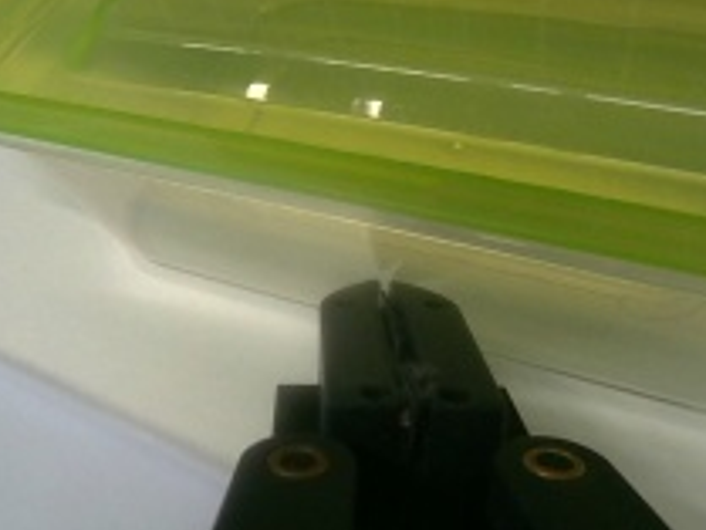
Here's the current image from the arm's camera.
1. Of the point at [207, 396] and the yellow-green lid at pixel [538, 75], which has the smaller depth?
The point at [207, 396].
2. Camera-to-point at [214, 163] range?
0.082 meters.
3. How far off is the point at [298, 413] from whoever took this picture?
0.085 meters.
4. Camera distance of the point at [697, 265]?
0.068 meters.
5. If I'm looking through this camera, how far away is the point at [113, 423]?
0.140 meters.
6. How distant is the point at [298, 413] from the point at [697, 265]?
0.045 meters.
